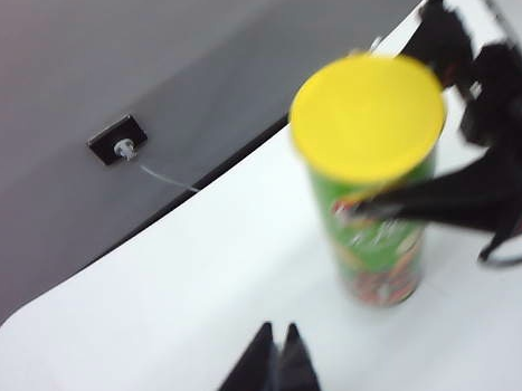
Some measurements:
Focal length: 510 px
* **jaw tip to the yellow lid at (x=367, y=115) distance:** 0.15m.
